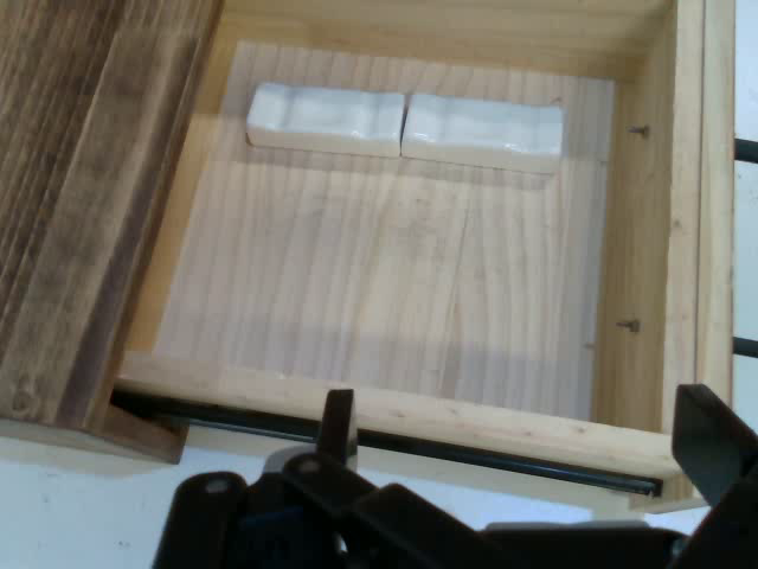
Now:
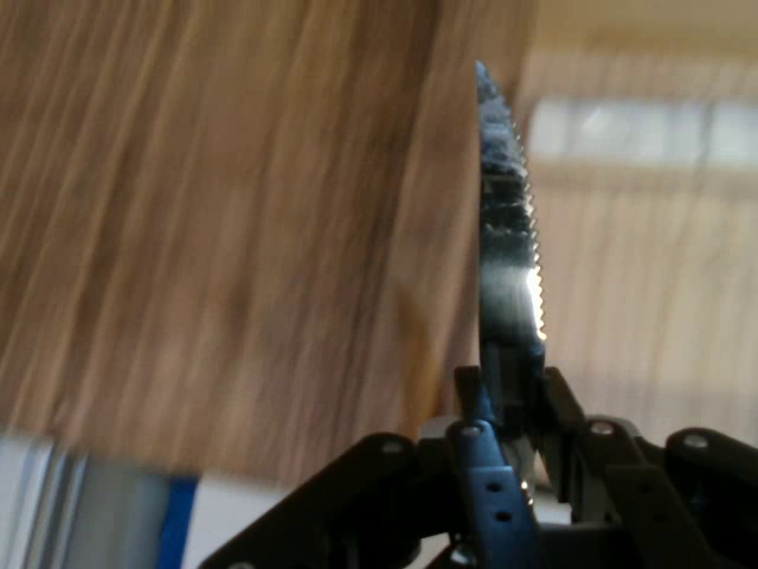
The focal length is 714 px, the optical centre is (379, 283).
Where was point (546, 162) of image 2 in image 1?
[269, 141]
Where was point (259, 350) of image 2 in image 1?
out of view
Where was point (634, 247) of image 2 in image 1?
[345, 218]
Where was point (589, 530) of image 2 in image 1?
on the gripper
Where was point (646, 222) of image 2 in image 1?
[356, 196]
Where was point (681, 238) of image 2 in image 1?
[386, 210]
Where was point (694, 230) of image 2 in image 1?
[397, 203]
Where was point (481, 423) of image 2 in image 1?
on the gripper
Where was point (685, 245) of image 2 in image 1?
[388, 217]
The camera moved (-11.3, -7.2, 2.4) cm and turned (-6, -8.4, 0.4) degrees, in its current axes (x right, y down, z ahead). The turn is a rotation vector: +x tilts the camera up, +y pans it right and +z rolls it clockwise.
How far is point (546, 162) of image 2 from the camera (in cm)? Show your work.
Same point in image 1: (269, 141)
Lens distortion: small
With the camera's turn undone = (269, 141) rotated by (6, 8.4, -0.4) degrees = (372, 64)
Shift in x = 372 - 546 = -174 px
Pixels from centre = 372 - 379 = -7 px
Depth = (focal length × move right - pixels from centre × move ahead) / shift = (714 × (-11.3) - (-7) × 2.4) / (-174) = (-8068.2 - (-16.8)) / (-174) = -8051.4 / (-174) = 46.3 cm
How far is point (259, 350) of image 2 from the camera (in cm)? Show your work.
Same point in image 1: out of view, so can't triangulate
Depth by eye ≈ 36.4 cm
